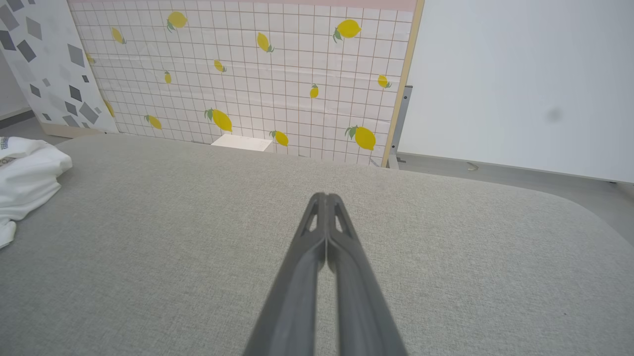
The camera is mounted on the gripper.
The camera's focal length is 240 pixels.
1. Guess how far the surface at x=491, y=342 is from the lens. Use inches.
7.9
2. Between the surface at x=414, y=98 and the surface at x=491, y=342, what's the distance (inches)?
36.9
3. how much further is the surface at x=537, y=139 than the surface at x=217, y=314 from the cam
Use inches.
29.8
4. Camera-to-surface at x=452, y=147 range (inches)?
41.6
